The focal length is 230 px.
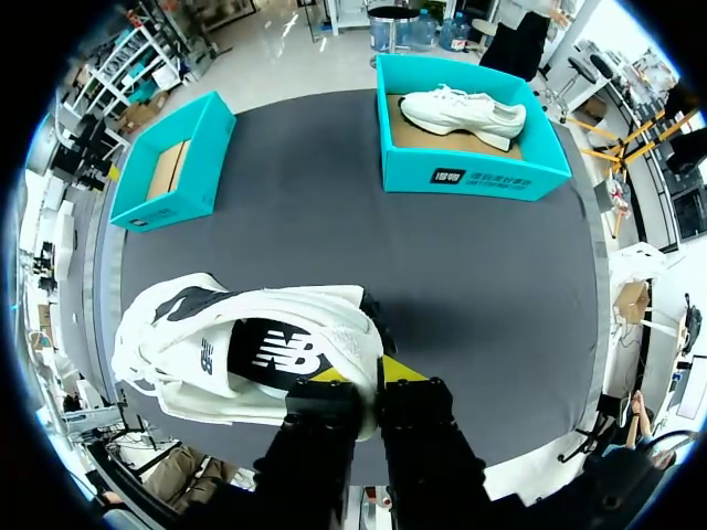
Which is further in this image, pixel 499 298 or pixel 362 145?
pixel 362 145

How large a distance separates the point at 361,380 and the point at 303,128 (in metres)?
0.56

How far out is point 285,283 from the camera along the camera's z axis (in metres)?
0.42

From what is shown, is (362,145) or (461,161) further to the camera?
(362,145)

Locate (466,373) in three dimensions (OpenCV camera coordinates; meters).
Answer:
(0.189, 0.201, 0.400)

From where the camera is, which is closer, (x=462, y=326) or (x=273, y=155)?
(x=462, y=326)

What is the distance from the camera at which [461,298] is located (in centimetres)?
41.6

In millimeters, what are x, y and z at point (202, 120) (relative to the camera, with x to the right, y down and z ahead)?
(-376, -338, 333)

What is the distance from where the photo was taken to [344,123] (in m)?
0.46

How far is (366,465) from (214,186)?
0.73m

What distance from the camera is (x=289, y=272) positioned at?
1.395 ft

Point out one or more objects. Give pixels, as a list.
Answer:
- shoe [220, 332]
- dark insole [272, 353]

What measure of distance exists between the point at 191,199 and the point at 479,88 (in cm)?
71.8

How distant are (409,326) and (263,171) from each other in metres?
0.45

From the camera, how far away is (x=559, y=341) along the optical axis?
1.313ft

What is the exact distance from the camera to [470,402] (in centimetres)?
39.3

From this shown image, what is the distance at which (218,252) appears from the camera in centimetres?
43.2

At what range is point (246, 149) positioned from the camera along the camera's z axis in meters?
0.46
